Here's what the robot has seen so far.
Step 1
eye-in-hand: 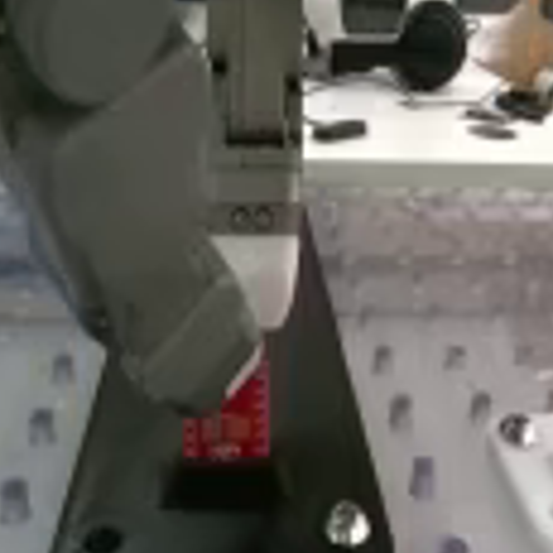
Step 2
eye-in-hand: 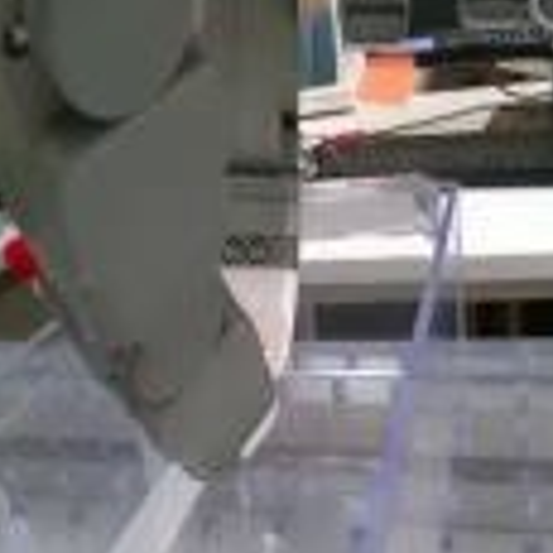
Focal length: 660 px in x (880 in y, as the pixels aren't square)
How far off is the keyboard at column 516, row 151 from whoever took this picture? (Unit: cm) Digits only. 73.3
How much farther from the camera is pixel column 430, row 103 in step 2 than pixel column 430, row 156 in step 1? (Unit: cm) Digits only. 47.6
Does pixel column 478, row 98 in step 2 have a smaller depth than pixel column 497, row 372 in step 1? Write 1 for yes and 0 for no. 0
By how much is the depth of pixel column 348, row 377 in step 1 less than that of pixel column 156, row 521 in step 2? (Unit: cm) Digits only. 3.3
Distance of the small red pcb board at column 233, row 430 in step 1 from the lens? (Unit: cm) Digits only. 14.9
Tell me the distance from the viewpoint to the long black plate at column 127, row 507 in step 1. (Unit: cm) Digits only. 14.4
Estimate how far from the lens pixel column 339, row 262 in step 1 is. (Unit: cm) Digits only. 27.5
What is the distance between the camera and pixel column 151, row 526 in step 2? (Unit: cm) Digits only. 21.7
